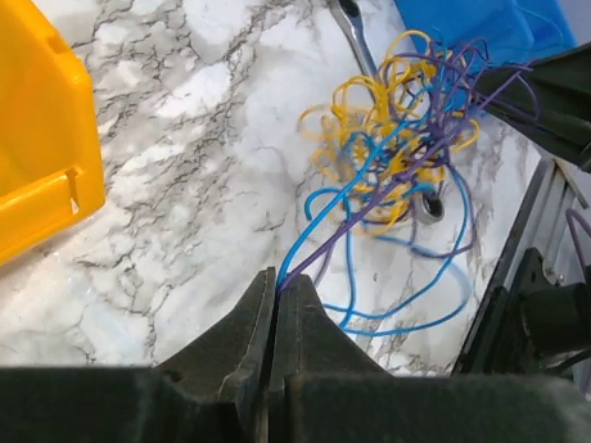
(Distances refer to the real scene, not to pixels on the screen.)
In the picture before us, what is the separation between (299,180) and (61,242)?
17.3 centimetres

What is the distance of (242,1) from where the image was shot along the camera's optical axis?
38.9 centimetres

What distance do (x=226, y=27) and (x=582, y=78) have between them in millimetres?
241

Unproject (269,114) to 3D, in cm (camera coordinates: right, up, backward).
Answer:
(-1.9, 7.8, -36.8)

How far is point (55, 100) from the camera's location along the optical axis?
0.654 feet

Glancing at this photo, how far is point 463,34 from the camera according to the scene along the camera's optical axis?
19.68 inches

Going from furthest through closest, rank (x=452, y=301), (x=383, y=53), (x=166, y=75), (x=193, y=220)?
1. (x=383, y=53)
2. (x=452, y=301)
3. (x=166, y=75)
4. (x=193, y=220)

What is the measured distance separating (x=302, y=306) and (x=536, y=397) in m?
0.083

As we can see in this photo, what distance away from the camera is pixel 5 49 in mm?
199

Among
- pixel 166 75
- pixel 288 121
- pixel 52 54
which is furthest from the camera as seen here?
pixel 288 121

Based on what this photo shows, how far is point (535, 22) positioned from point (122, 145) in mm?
511

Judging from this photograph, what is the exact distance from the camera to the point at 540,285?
53.9 centimetres

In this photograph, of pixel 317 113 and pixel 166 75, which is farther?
pixel 317 113

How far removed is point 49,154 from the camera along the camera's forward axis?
0.221 metres

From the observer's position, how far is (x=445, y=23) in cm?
51.4

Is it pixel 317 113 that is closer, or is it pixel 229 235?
pixel 229 235

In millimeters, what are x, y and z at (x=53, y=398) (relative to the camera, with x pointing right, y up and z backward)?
(-16, -11, -32)

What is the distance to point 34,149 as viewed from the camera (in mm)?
225

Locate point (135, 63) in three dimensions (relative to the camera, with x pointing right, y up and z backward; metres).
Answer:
(-0.098, 0.096, -0.308)

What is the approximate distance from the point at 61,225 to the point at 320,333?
16.4 cm

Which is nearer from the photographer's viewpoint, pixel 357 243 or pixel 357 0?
pixel 357 243

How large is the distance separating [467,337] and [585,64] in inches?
9.56

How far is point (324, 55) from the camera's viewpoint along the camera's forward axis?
1.429 feet
